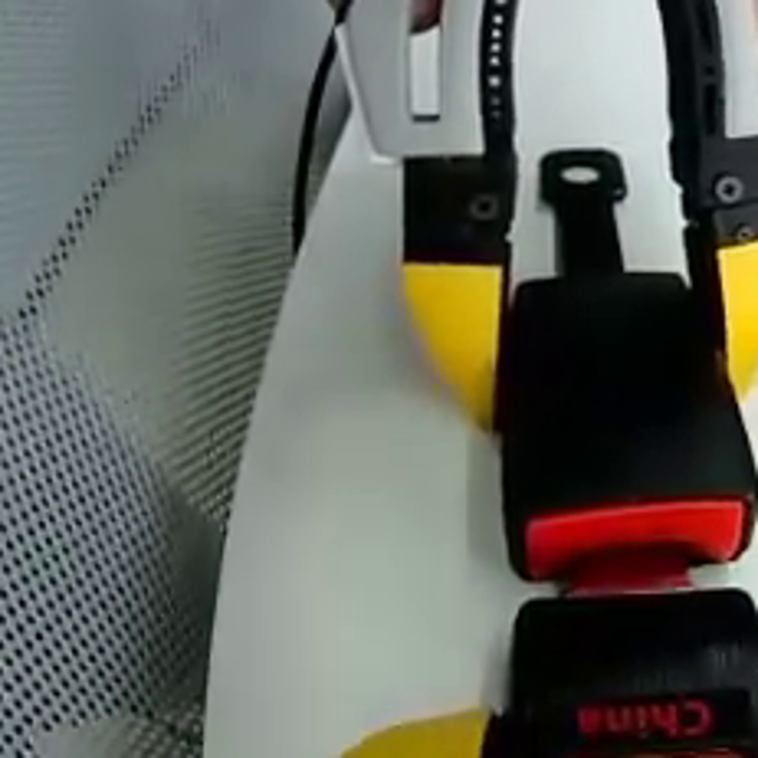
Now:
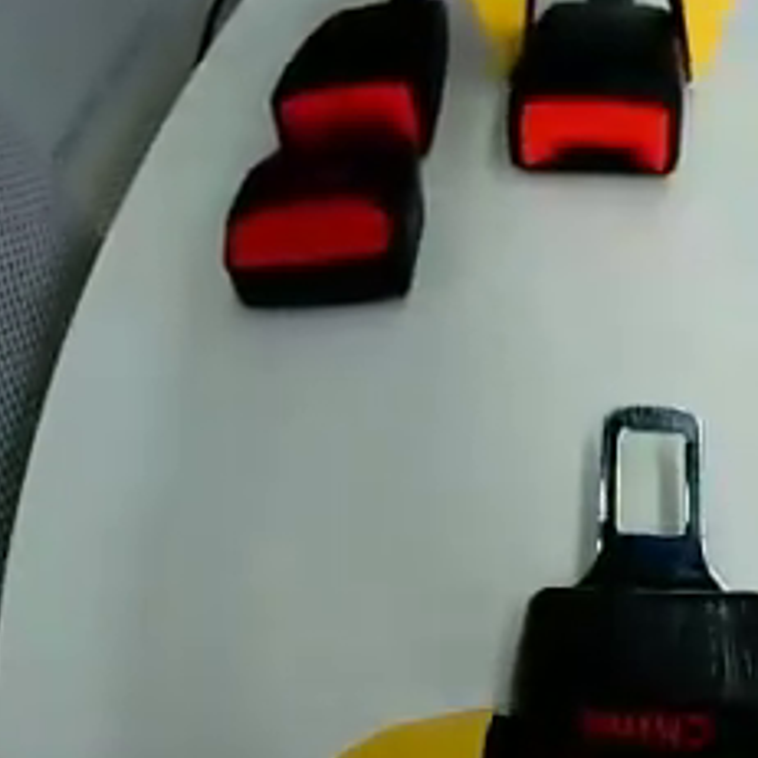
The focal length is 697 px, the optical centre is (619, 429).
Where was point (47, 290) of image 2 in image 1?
[127, 695]
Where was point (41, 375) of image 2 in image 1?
out of view
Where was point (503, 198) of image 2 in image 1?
out of view
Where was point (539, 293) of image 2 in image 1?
out of view
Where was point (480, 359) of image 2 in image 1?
out of view
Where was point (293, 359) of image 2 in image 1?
out of view
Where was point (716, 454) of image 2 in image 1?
out of view
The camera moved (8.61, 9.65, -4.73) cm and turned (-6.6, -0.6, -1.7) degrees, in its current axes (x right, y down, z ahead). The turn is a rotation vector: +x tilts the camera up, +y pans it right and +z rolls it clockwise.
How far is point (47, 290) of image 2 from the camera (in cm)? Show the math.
In image 1: (127, 695)
Lens distortion: too large to triangulate
Depth: about 18.5 cm
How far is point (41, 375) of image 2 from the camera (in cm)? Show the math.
In image 1: out of view, so can't triangulate
Depth: about 17.5 cm
